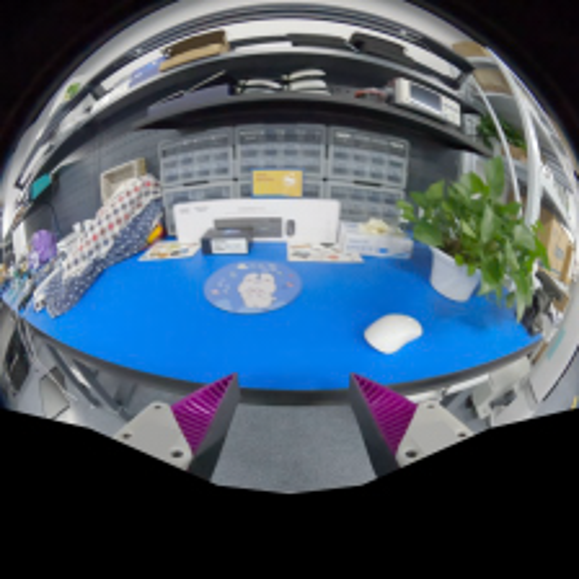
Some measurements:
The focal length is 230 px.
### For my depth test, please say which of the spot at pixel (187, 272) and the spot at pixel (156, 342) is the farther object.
The spot at pixel (187, 272) is deeper.

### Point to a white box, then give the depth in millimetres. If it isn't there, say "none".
(272, 228), 681 mm

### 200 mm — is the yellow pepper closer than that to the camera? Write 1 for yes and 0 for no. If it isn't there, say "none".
none

